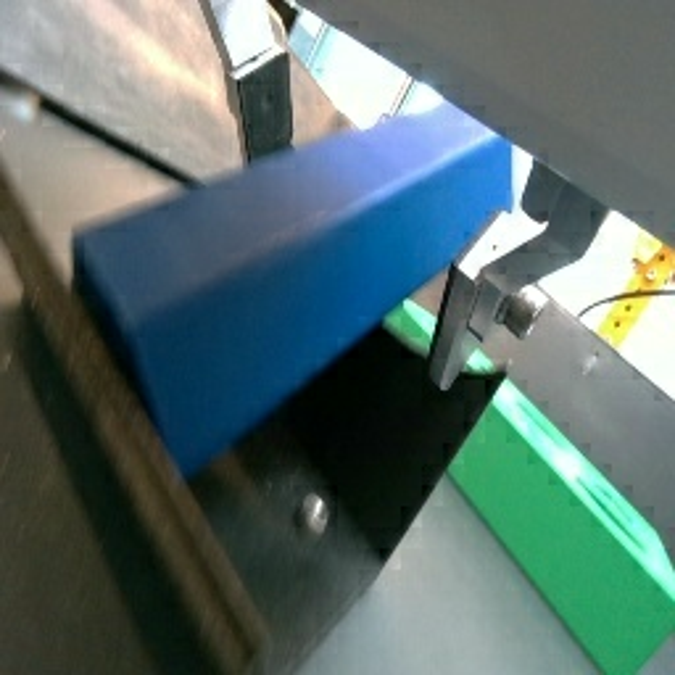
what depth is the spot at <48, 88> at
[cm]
It's 25.7 cm away.

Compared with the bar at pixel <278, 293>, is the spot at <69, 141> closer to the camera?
nope

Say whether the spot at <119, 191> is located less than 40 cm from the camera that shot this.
yep

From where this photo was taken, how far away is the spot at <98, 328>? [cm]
About 8.1 cm.

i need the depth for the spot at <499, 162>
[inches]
It's about 6.6 in away.

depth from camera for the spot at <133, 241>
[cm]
Maybe 8.3 cm.

